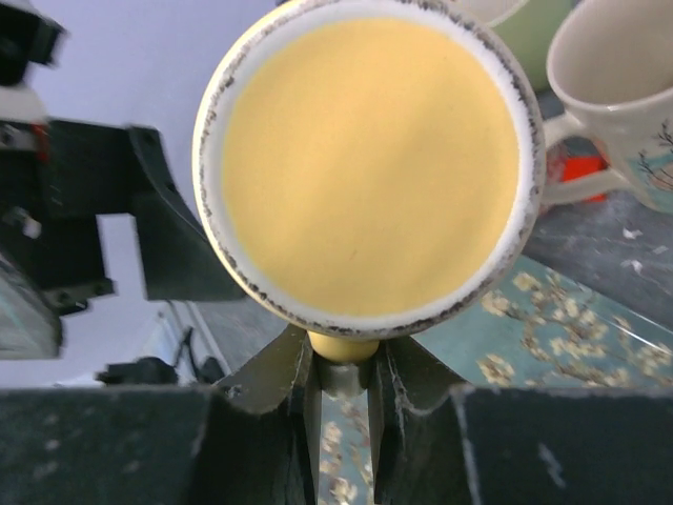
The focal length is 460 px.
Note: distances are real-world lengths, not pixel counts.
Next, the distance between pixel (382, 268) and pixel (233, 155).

Around 3.0 cm

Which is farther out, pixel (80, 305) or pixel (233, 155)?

Pixel (80, 305)

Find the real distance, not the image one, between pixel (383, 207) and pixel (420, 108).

Around 1.6 cm

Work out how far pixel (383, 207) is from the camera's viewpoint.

Around 7.2 cm

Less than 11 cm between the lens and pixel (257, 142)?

Yes

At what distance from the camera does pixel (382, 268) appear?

Around 7.4 cm

